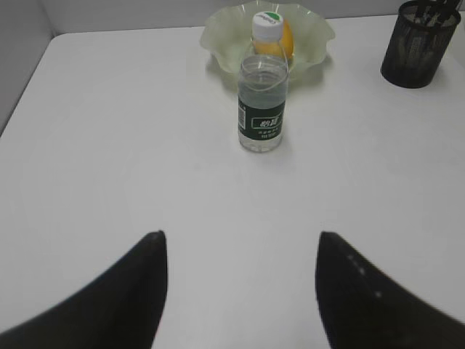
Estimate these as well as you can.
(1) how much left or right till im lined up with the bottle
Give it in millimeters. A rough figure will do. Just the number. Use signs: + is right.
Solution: 30
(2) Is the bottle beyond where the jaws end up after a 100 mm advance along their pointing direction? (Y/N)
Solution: Y.
